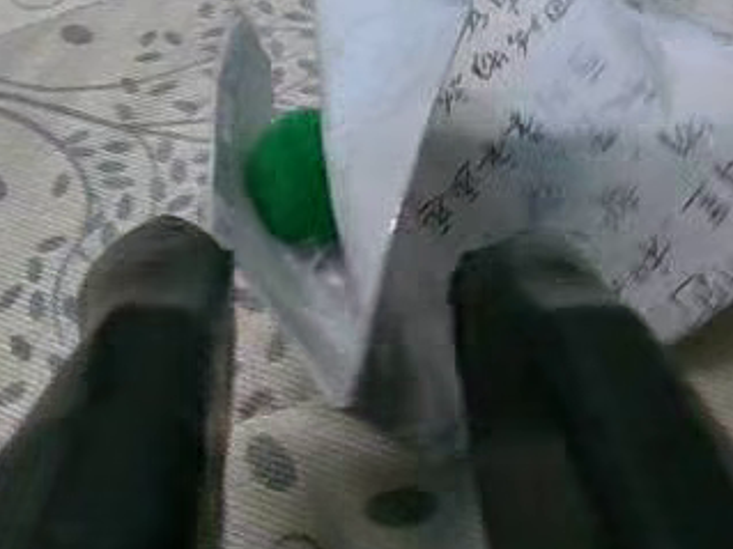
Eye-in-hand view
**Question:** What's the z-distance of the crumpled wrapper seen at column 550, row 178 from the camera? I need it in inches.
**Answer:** 5.3in

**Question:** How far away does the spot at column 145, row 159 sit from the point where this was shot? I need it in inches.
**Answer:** 6.2in

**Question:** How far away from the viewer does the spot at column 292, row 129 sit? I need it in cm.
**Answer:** 14.8cm

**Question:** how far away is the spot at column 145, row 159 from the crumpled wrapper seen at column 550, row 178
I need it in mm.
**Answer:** 67mm

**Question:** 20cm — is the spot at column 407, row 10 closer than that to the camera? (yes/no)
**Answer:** Yes

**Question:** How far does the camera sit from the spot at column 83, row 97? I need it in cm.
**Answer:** 16.9cm

